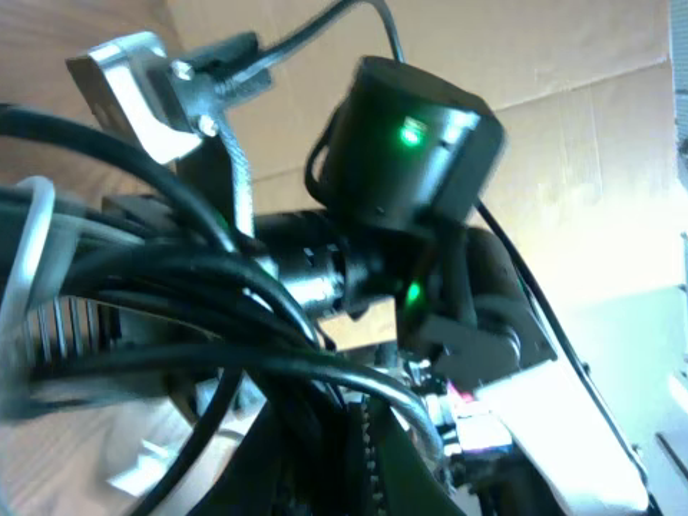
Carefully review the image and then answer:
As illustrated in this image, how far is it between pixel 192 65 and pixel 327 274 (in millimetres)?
101

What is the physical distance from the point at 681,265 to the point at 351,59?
716 millimetres

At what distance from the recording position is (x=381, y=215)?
8.13 inches

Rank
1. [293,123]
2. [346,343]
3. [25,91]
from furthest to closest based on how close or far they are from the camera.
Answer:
[346,343] → [293,123] → [25,91]

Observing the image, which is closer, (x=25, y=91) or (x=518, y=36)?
(x=25, y=91)

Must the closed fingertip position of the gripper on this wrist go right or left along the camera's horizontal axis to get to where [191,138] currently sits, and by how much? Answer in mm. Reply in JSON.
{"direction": "left", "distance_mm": 50}

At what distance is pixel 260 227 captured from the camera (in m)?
0.201

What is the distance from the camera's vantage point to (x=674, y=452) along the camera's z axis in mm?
4105

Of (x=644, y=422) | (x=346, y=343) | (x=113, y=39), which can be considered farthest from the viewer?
(x=644, y=422)

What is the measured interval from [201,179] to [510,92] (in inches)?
29.56

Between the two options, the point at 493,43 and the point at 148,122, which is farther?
the point at 493,43

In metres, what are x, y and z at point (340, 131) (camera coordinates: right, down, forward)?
(-0.002, -0.055, 0.203)

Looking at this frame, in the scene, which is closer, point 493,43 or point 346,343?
point 493,43

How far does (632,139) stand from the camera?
807 mm

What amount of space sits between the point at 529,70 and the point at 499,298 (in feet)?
2.265

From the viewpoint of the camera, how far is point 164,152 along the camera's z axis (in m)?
0.161

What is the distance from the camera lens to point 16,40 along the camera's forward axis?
459 mm

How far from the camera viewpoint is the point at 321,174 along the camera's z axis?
0.710 ft

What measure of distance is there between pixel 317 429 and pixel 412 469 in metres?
0.020

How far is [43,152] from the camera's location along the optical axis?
460mm

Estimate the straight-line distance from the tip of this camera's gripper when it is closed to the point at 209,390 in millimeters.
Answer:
74

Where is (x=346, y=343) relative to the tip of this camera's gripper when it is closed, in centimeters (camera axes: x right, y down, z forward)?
(0.7, 15.2, 92.5)

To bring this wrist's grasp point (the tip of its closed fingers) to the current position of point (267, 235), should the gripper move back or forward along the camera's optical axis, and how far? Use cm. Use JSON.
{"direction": "forward", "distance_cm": 10.4}

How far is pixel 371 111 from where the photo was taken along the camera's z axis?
0.620 ft

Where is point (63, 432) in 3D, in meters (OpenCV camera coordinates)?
(-0.253, 0.157, 0.409)

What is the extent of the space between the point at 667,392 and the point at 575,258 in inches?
152.47

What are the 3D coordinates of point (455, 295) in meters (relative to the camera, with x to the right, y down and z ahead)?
(0.050, 0.017, 0.213)
